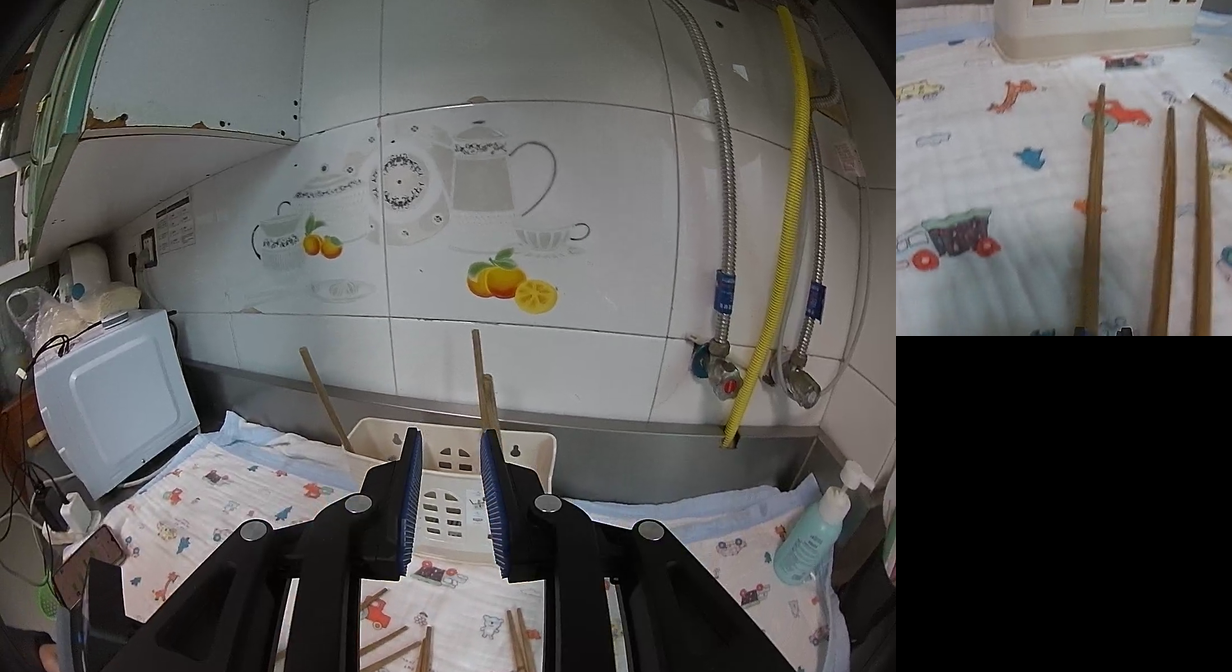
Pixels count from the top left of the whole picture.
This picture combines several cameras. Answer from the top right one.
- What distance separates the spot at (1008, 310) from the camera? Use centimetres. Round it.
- Approx. 14 centimetres
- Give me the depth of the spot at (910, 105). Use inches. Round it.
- Approx. 9 inches
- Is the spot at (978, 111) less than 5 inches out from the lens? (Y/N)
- N
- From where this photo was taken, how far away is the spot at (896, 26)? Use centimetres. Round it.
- Approx. 31 centimetres
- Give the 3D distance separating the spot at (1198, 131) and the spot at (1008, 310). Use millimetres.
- Approx. 166 millimetres
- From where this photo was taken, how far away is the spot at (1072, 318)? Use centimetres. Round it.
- Approx. 14 centimetres
